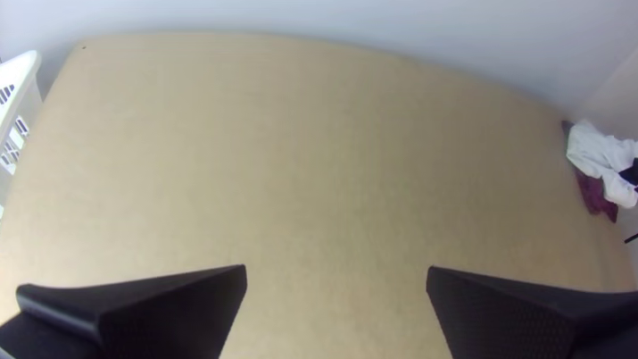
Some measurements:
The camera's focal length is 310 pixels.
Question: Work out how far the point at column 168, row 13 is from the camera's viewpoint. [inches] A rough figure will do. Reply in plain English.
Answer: Looks like 19 in.

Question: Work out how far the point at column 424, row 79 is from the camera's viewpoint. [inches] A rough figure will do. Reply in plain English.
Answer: Looks like 20 in.

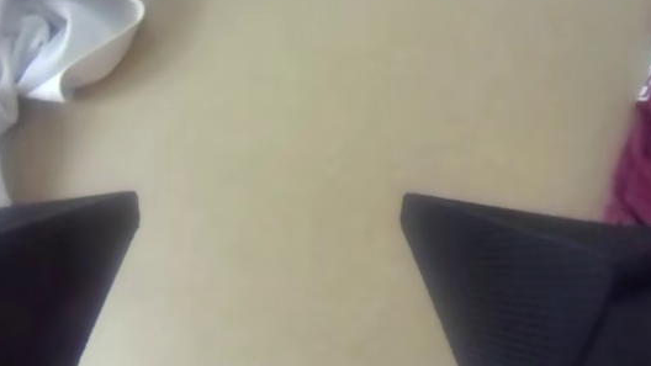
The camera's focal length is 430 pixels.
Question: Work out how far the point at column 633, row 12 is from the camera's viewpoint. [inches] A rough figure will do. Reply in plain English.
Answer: Looks like 11 in.

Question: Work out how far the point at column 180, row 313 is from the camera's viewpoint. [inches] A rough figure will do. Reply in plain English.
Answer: Looks like 10 in.

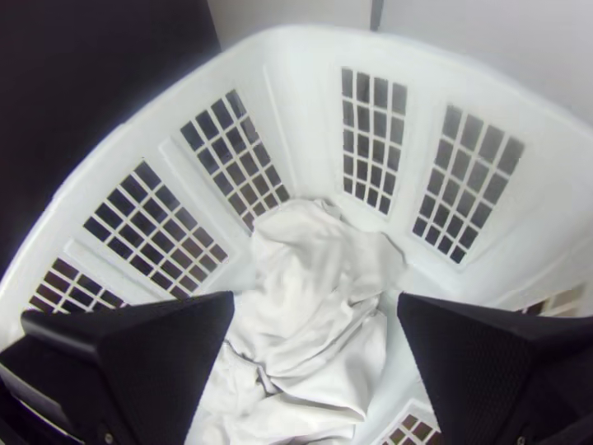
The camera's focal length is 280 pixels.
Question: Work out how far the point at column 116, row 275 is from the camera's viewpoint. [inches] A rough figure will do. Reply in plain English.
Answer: Looks like 11 in.

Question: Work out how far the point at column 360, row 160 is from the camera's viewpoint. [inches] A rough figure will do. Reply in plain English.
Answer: Looks like 14 in.

